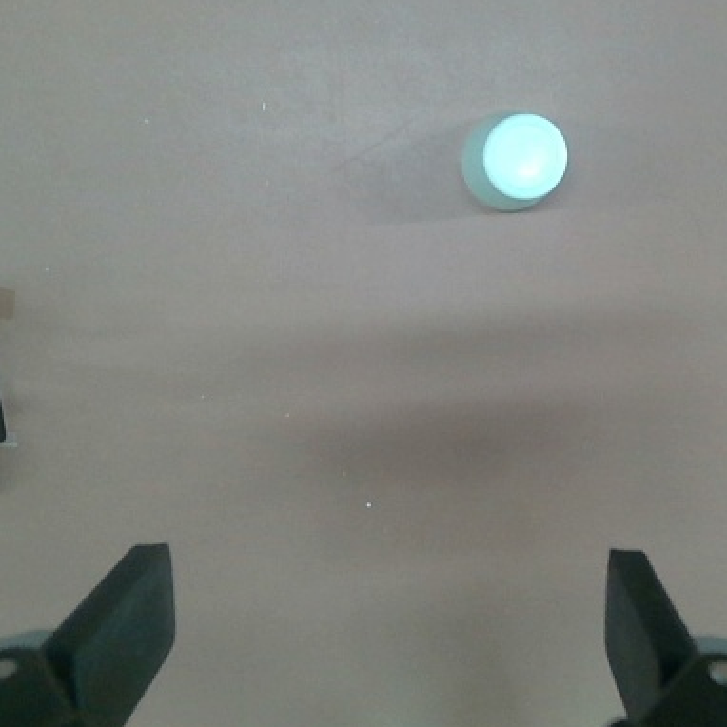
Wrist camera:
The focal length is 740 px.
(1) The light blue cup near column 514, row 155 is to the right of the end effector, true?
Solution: yes
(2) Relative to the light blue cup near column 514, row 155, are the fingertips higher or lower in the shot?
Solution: lower
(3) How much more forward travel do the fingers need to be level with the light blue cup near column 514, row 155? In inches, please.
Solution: 13.2 inches
